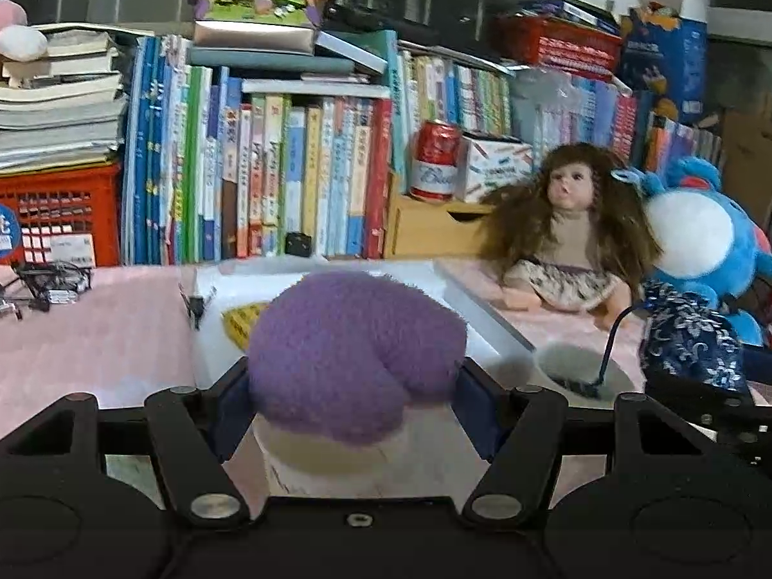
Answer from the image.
I'm about to grab the purple plush. How wide is it?
Answer: ~60 mm
Depth-wise, the paper cup seen at x=296, y=471 or the purple plush: which comes first?
Answer: The purple plush
How much distance lies between the purple plush seen at x=342, y=349 and the paper cup seen at x=296, y=471, point to point?
Answer: ~98 mm
